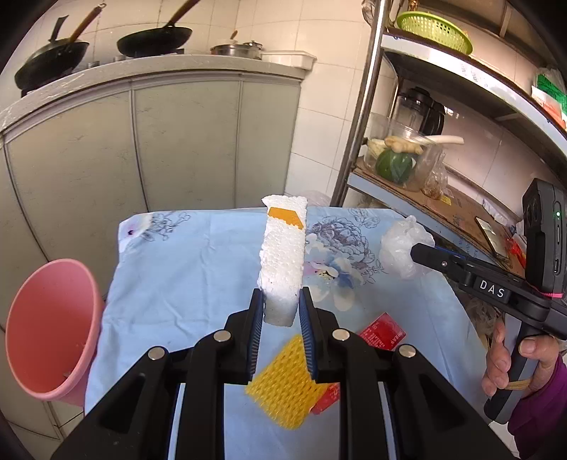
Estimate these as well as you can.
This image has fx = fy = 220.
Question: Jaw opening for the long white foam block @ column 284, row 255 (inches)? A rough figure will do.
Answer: 1 inch

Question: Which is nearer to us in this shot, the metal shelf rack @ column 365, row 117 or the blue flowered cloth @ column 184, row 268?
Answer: The blue flowered cloth

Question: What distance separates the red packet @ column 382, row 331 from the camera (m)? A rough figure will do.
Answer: 0.21 metres

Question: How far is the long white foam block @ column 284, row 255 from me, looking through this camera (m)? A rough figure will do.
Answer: 0.13 metres

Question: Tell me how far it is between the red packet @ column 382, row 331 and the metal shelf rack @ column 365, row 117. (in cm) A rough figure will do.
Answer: 47 centimetres

